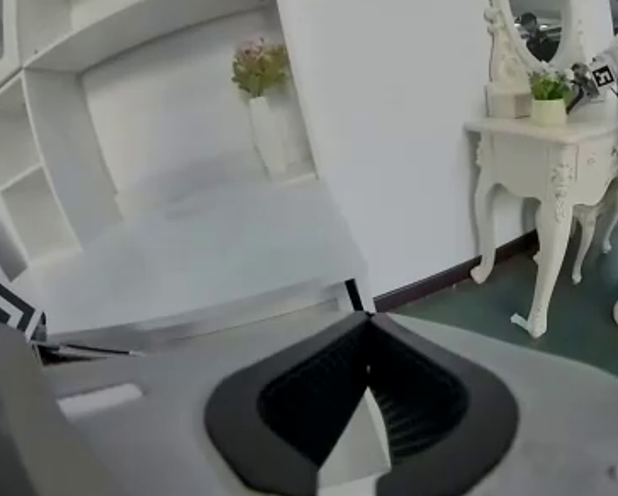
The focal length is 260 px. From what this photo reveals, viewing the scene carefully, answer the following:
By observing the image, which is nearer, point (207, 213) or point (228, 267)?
point (228, 267)

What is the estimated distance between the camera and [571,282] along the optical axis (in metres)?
0.807

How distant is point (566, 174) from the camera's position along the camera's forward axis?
439mm

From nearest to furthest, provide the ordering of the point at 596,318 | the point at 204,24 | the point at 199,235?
the point at 199,235
the point at 204,24
the point at 596,318

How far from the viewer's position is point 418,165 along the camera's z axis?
2.730 ft

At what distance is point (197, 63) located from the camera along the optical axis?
0.640m

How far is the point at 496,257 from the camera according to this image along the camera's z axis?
3.516 ft

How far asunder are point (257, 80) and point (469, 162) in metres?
0.826

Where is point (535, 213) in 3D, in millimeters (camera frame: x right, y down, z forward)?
(1158, -128, 994)

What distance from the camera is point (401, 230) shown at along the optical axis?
0.957 metres

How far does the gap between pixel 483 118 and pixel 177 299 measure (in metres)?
1.081

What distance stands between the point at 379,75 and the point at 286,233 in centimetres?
62.9

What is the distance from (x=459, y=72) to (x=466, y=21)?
0.202 meters

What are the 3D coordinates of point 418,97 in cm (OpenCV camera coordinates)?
(35.5, -50.4, 70.9)

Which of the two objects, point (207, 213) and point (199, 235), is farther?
point (207, 213)

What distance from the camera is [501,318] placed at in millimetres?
876

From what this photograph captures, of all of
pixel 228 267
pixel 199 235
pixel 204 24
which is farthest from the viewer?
pixel 204 24

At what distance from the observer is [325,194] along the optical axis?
1.644ft

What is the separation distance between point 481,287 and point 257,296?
1114mm

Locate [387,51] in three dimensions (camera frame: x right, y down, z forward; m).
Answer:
(0.223, -0.616, 0.630)

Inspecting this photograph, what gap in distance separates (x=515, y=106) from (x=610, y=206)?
67.7 centimetres

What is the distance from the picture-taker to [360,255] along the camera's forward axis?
0.977 feet
